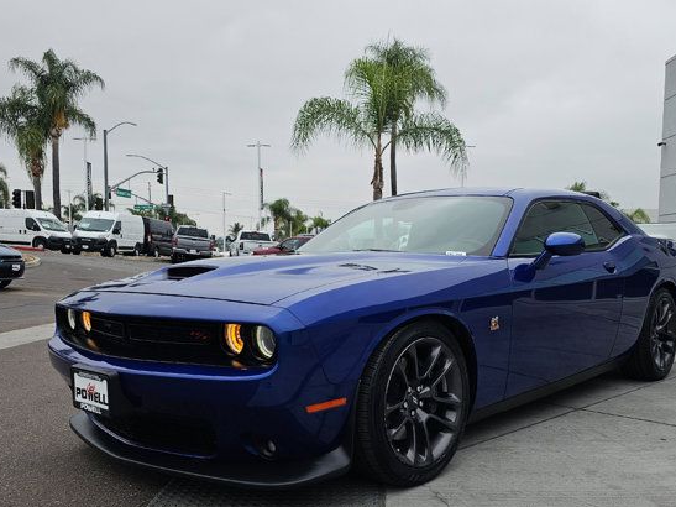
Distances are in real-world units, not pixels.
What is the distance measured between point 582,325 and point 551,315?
41 cm

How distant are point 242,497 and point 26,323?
20.7ft

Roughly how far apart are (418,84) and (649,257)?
14.0m

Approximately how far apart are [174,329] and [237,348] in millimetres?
283

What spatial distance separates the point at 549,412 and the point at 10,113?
3808 cm

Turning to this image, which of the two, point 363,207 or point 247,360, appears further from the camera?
point 363,207

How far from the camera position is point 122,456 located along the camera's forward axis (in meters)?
2.68

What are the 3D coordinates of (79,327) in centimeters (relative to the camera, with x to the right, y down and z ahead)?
(-115, 33, 292)

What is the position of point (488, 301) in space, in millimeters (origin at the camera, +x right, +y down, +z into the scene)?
(708, 223, 3011)

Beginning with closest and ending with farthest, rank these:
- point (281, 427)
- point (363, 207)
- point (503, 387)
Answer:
point (281, 427)
point (503, 387)
point (363, 207)

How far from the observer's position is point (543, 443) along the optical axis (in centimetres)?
330

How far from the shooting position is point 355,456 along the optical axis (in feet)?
8.53

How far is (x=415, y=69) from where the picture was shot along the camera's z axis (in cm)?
1779

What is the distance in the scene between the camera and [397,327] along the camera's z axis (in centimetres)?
263

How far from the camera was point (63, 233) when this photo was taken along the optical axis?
31.1 m

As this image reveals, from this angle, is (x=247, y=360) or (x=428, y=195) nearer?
(x=247, y=360)

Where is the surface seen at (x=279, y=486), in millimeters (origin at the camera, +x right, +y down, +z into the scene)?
(-207, 834, 2344)

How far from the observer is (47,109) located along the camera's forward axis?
35.3m

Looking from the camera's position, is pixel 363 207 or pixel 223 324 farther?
pixel 363 207

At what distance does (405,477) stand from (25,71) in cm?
3852

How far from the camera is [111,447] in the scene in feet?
9.13

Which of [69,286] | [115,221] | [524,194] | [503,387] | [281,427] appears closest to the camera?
[281,427]

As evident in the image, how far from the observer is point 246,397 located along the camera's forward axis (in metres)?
2.29
